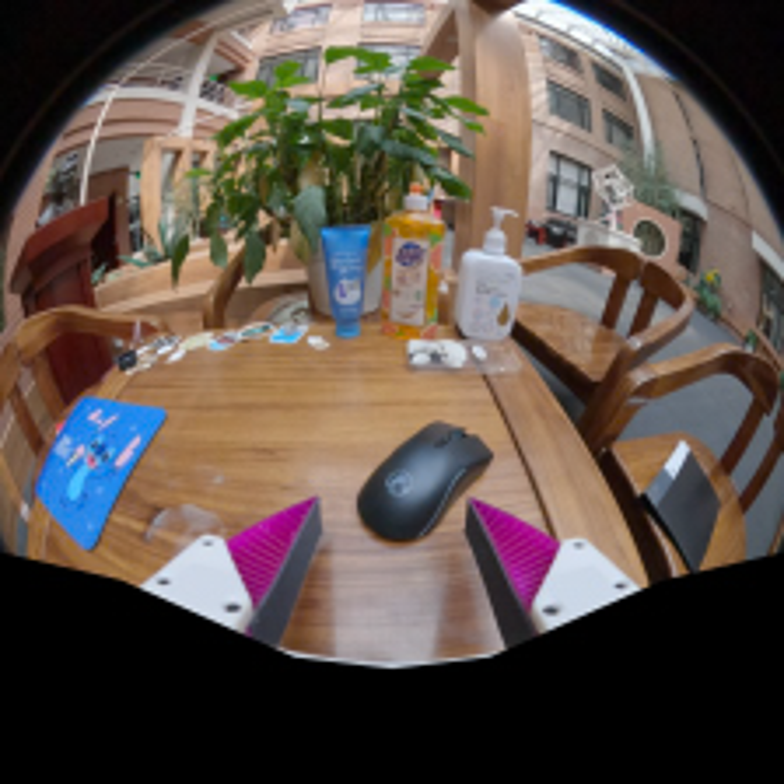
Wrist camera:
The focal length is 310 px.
will need to grip the small dark mouse, how wide is it
51 millimetres.
Estimate the distance from the camera to the potted plant at x=292, y=166.
613 millimetres.
How long would a straight line from the small dark mouse at x=414, y=484 to the potted plant at x=292, y=166 be?
826 millimetres.
Estimate the camera's range to the small dark mouse.
204 millimetres.
